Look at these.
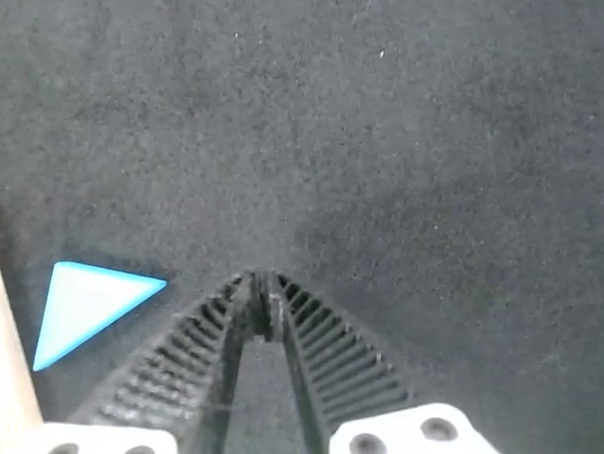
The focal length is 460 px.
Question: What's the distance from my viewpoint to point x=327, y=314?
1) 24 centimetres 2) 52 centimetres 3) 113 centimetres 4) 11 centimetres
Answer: 4)

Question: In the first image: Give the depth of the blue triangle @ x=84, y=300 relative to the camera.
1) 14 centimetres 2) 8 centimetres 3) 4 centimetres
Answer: 1)

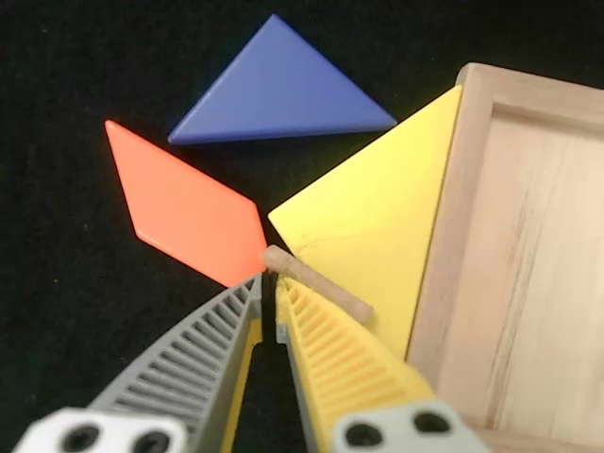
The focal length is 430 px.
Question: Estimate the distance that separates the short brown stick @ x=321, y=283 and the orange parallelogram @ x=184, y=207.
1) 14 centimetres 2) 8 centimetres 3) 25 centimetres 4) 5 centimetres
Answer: 4)

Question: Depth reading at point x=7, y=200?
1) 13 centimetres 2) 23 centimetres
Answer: 1)

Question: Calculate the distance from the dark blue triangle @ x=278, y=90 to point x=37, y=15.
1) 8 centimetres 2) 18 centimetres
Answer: 1)

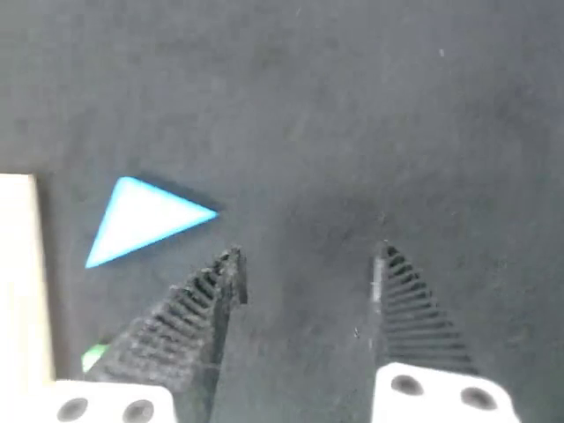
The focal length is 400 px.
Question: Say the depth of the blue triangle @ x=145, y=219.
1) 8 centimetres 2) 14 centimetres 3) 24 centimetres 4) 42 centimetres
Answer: 2)

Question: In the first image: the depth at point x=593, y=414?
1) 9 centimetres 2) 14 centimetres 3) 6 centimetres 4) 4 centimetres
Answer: 2)

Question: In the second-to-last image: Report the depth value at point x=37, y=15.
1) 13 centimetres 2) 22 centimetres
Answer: 1)

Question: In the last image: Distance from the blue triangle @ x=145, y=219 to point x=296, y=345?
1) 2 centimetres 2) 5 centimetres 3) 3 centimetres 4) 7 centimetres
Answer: 4)

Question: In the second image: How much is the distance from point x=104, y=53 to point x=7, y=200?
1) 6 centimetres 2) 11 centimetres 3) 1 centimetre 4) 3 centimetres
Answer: 1)

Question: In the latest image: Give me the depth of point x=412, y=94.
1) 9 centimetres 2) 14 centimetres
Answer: 2)

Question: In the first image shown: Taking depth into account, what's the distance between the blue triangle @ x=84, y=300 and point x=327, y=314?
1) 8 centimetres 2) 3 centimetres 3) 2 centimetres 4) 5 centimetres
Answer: 1)

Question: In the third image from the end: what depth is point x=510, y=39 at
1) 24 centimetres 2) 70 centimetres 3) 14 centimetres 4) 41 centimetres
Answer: 3)

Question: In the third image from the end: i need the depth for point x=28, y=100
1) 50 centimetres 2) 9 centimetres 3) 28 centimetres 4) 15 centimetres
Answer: 4)

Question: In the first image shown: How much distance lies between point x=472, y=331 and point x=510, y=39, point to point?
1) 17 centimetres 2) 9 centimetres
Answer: 2)

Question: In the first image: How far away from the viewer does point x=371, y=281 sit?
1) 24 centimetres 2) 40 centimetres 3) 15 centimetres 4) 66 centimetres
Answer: 3)

